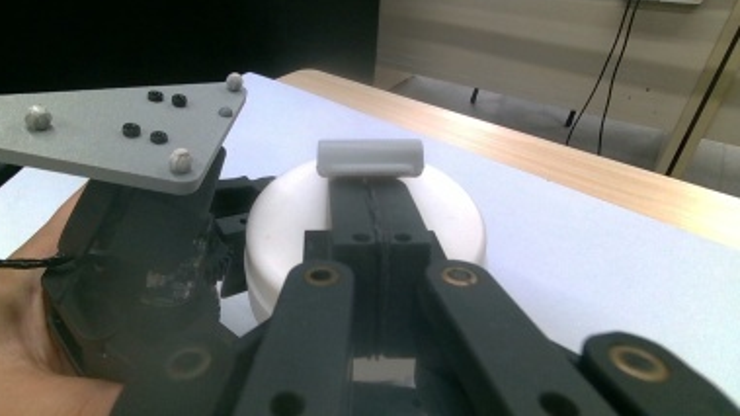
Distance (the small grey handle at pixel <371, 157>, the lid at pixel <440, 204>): 3.4 cm
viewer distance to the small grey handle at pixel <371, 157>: 11.2 cm
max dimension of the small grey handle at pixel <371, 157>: 2.8 cm
